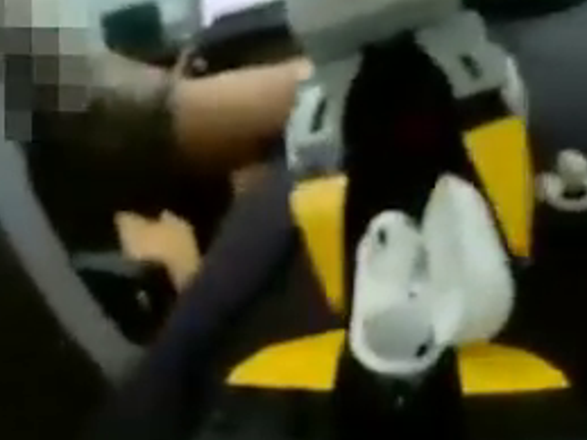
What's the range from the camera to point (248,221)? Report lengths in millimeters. 255
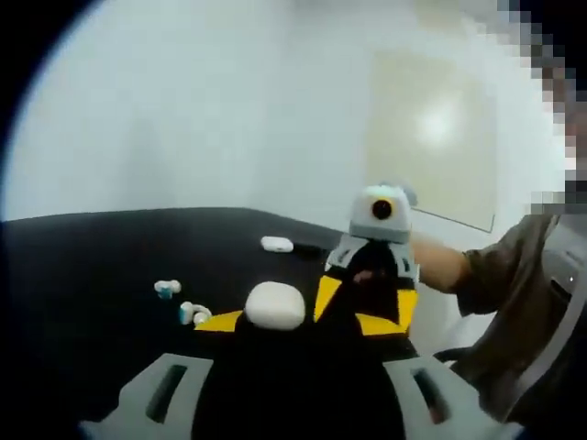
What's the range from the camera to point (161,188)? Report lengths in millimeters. 504
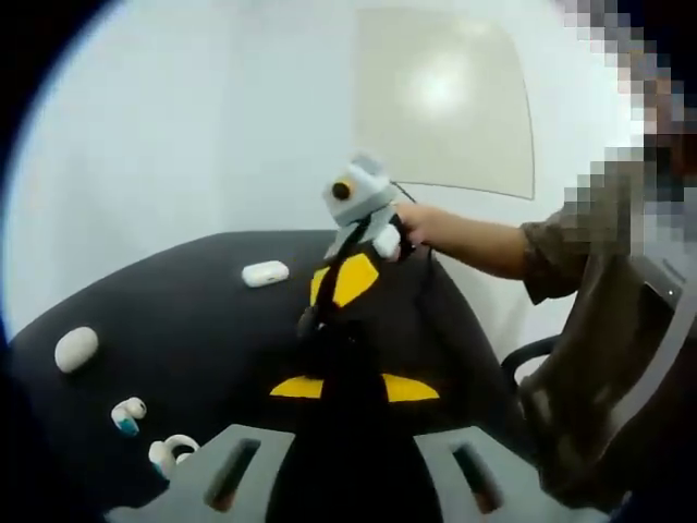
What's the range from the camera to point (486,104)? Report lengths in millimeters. 507
